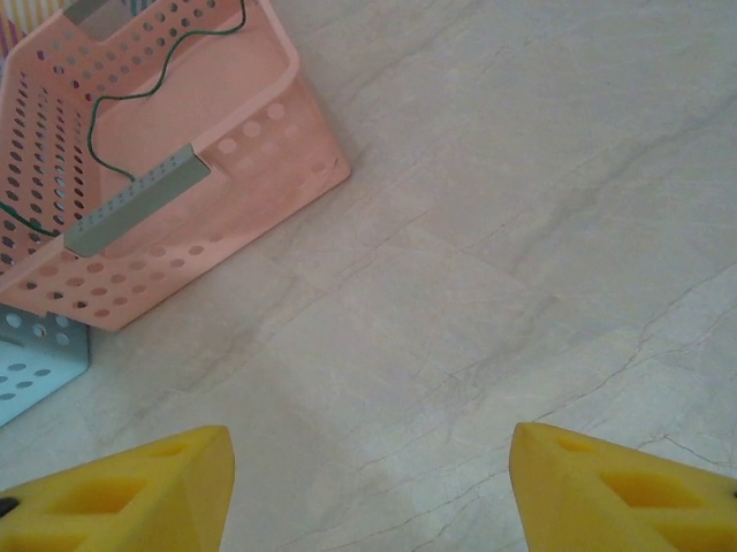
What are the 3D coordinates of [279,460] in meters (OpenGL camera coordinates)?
(-0.040, -0.088, -0.216)

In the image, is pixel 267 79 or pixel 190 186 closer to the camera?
pixel 190 186

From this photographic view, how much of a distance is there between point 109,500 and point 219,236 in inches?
8.25

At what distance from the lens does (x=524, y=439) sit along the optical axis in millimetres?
85

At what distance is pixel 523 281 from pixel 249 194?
151 mm

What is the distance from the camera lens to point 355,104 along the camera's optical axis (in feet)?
1.00

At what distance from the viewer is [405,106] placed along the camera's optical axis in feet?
0.94

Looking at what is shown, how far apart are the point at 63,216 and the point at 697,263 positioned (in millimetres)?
380

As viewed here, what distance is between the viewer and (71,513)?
2.42 inches

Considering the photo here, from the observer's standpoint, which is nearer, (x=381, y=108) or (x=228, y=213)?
(x=228, y=213)

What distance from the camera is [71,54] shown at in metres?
0.40

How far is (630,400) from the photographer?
6.67 inches

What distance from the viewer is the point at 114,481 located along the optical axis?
2.78 inches

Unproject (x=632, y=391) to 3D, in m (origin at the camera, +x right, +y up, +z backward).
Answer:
(0.102, -0.043, -0.170)

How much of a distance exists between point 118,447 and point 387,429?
0.542ft

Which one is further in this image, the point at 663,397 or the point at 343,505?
the point at 343,505

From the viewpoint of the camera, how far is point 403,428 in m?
0.20
